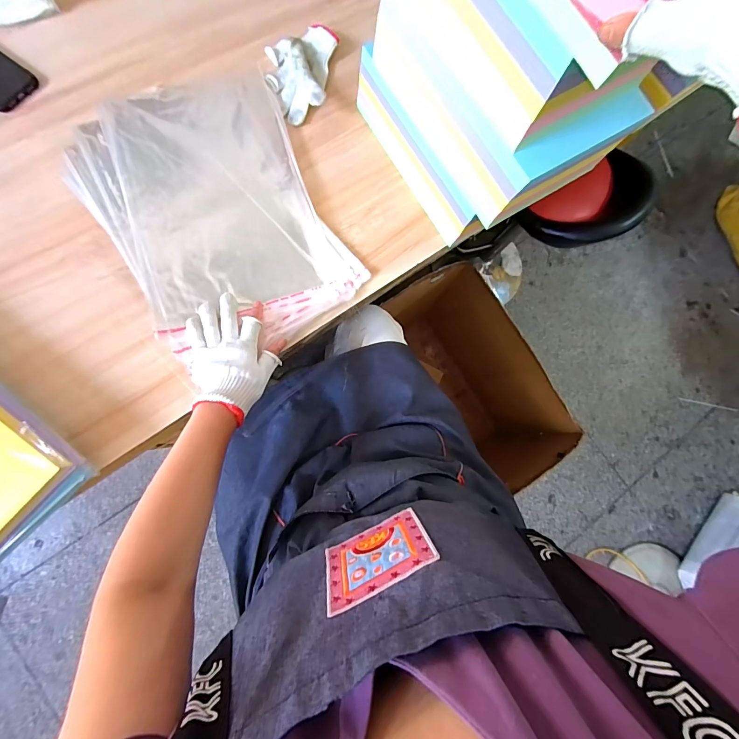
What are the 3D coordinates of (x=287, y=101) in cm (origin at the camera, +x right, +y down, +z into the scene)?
(-13.1, -42.7, 57.1)

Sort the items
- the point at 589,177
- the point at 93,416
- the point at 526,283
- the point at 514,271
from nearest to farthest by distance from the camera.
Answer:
the point at 93,416
the point at 589,177
the point at 526,283
the point at 514,271

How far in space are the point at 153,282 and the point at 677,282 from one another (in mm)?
1938

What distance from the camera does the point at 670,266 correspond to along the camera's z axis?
60.92 inches

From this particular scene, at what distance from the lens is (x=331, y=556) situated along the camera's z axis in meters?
0.289

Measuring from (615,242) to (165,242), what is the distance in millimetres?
1731

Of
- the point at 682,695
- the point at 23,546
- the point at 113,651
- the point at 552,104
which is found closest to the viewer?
the point at 682,695

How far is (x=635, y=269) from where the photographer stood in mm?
1589

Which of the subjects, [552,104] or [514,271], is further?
[514,271]

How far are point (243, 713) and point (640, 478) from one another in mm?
1738

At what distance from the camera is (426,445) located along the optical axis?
534 mm

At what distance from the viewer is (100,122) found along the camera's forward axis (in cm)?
50.2

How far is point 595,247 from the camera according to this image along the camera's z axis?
151.9cm

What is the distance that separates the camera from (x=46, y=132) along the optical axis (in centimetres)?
50.6

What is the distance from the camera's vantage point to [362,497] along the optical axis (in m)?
0.431

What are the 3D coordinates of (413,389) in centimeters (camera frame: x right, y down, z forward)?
(6.9, 3.2, 56.4)

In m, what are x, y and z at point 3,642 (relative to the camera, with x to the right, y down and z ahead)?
(-1.100, 0.820, 1.074)

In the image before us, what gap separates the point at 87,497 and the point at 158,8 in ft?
4.302

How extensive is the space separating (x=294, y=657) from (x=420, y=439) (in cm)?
35.5

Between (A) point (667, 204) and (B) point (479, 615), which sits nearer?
(B) point (479, 615)

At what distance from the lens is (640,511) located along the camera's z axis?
1421mm

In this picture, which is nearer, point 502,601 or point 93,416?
point 502,601

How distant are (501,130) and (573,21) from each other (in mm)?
109
